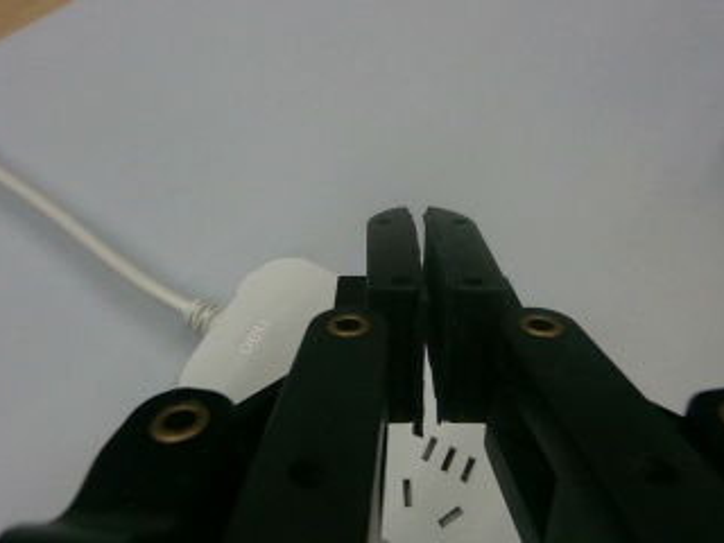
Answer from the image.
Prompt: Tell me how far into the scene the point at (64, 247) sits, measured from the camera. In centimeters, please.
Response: 22 cm

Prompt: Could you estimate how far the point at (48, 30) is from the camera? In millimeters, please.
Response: 293 mm

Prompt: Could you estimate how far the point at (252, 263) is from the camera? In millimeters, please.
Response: 217 mm

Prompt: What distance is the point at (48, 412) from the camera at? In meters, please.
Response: 0.19 m

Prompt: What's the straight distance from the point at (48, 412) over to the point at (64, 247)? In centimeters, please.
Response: 7 cm

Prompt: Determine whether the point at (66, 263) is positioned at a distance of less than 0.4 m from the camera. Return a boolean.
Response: True

